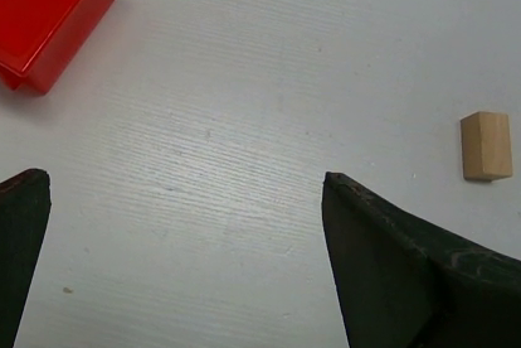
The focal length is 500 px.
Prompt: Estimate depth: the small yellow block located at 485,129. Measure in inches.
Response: 15

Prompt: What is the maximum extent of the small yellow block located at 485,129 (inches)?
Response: 2

